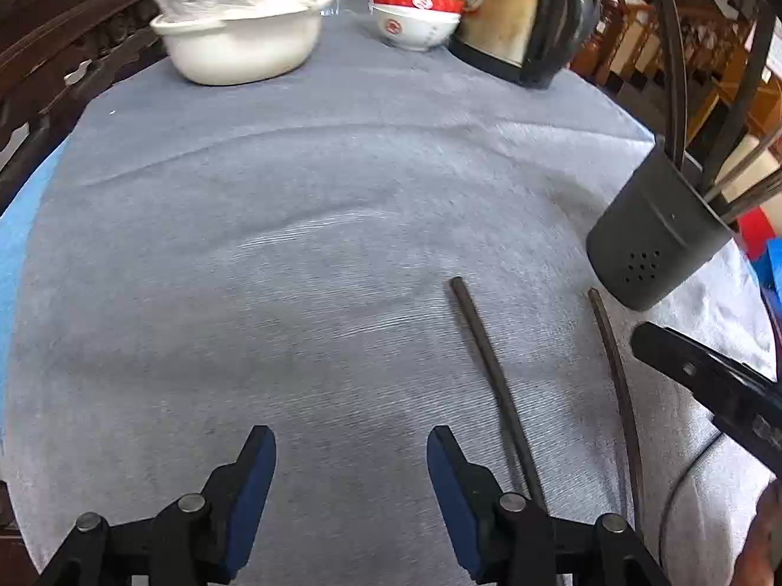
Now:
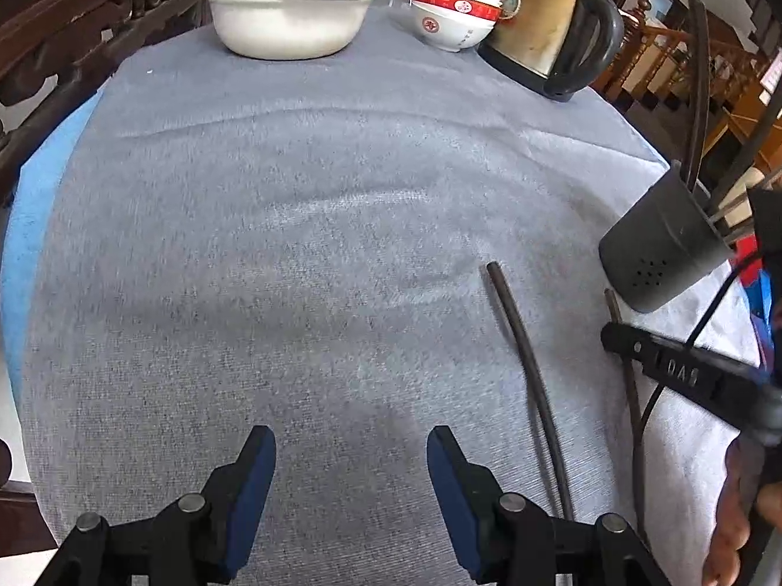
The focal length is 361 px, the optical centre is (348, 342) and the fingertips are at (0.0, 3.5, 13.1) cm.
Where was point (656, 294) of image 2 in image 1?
[653, 287]
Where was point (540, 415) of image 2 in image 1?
[514, 444]
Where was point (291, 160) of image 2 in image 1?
[243, 191]
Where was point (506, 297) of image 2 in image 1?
[472, 316]
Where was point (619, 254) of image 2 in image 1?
[608, 248]
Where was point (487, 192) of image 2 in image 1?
[454, 198]
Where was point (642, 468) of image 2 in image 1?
[641, 484]
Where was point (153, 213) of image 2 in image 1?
[112, 261]
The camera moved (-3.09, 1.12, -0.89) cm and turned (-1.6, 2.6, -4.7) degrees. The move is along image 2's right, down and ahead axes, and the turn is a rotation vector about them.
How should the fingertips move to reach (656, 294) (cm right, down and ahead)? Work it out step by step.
In image 1: (653, 287)
Lens distortion: too large to triangulate
Depth ≈ 18.9 cm
Right of the camera ≈ 22.4 cm
Down from the camera ≈ -3.5 cm
From the fingertips = (right, down, depth) - fingertips = (22.4, -3.5, 18.9) - (0.0, 3.5, 13.1) = (22.4, -7.0, 5.8) cm
Would closing now pinch that exact spot? no
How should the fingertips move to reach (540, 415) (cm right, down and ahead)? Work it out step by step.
In image 1: (514, 444)
Lens distortion: too large to triangulate
Depth ≈ 16.5 cm
Right of the camera ≈ 9.9 cm
Down from the camera ≈ 3.8 cm
From the fingertips = (right, down, depth) - fingertips = (9.9, 3.8, 16.5) - (0.0, 3.5, 13.1) = (9.9, 0.3, 3.4) cm
Would closing now pinch that exact spot? no
